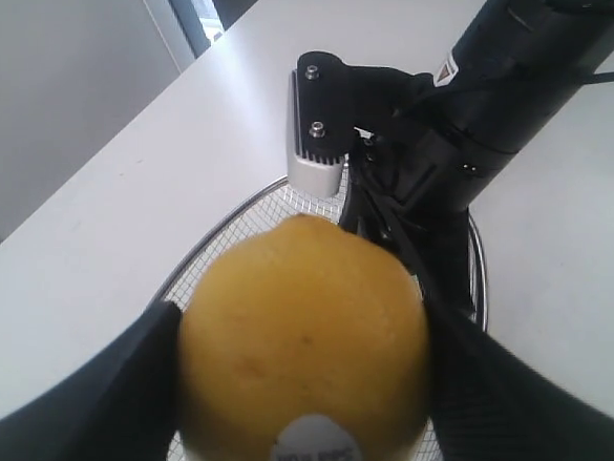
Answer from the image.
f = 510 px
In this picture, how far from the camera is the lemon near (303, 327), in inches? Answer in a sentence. In camera coordinates, the lemon near (303, 327) has a depth of 3.6 in.
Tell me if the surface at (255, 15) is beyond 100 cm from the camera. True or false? False.
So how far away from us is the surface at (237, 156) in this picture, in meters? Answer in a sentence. Seen from the camera, the surface at (237, 156) lies at a depth of 0.524 m.
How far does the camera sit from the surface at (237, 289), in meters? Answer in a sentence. The surface at (237, 289) has a depth from the camera of 0.096 m.
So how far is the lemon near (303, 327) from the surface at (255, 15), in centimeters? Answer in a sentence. distance from the lemon near (303, 327) to the surface at (255, 15) is roughly 72.7 cm
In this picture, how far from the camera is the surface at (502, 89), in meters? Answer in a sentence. The surface at (502, 89) has a depth from the camera of 0.211 m.
